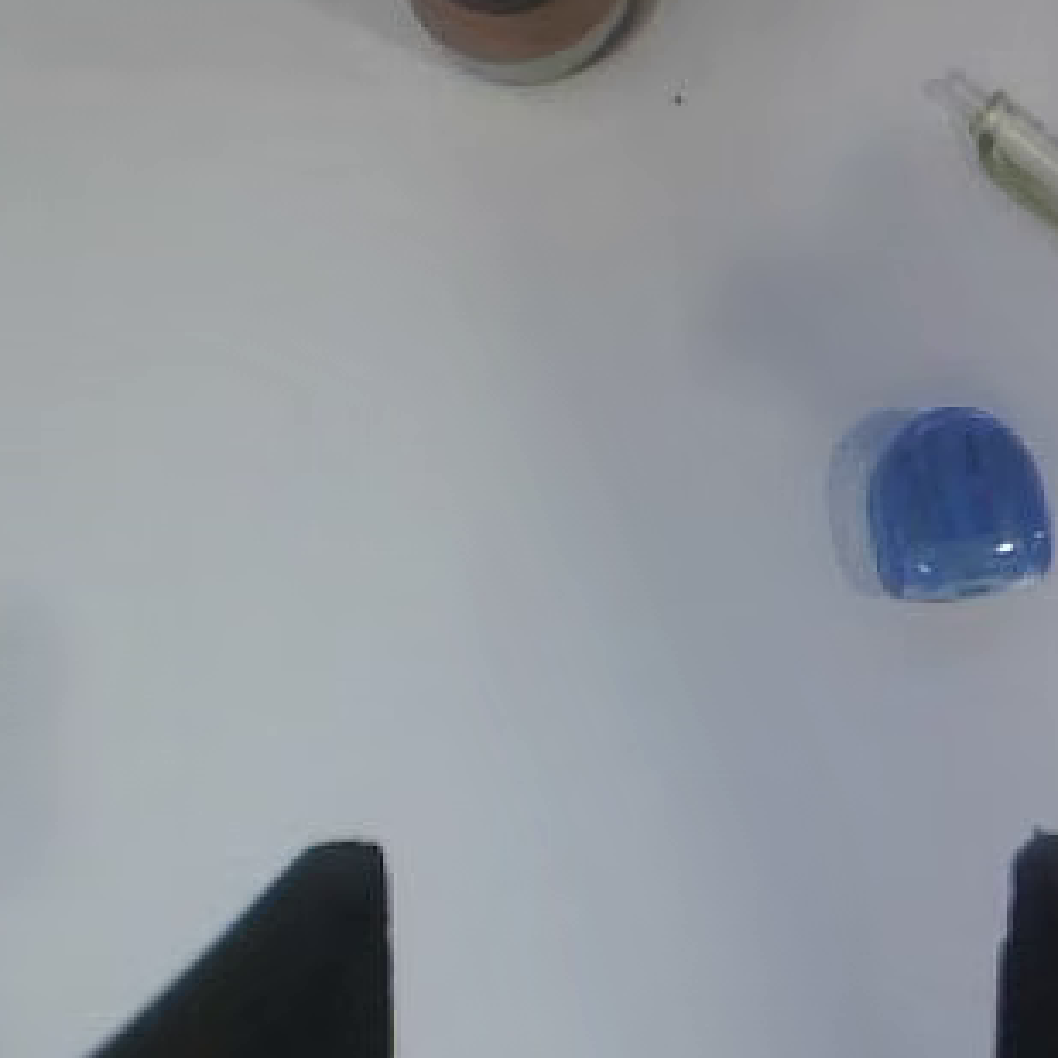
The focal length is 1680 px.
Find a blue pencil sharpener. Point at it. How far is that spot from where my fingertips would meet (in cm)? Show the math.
Where the fingertips would meet: pixel (699, 960), depth ≈ 12.0 cm
Blue pencil sharpener: pixel (956, 487), depth ≈ 35.7 cm
Forward = object depth − fingertip depth = 35.7 − 12.0 = 23.7 cm
Right of the fingertips ≈ 5.9 cm
Down from the fingertips ≈ -3.8 cm
Distance = √(forward² + right² + down²) = √(23.7² + 5.9² + (-3.8)²) = 24.7 cm
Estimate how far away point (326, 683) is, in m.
0.36
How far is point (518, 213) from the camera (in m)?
0.38
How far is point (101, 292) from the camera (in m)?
0.37
